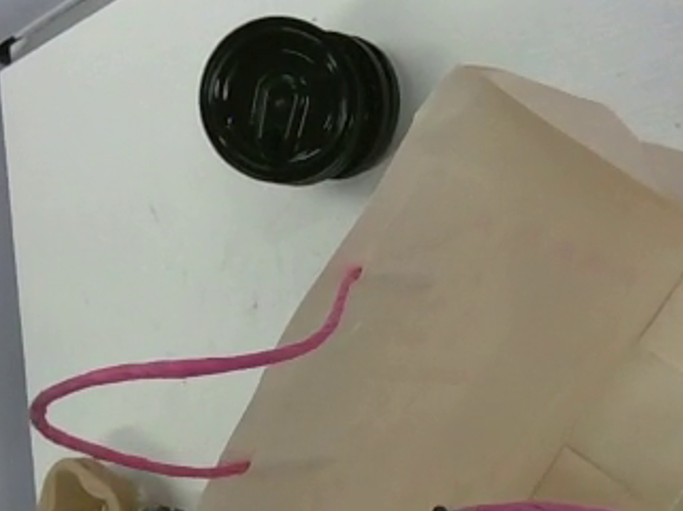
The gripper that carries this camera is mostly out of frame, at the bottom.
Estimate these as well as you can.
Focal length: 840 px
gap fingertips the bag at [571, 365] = 11.4 inches
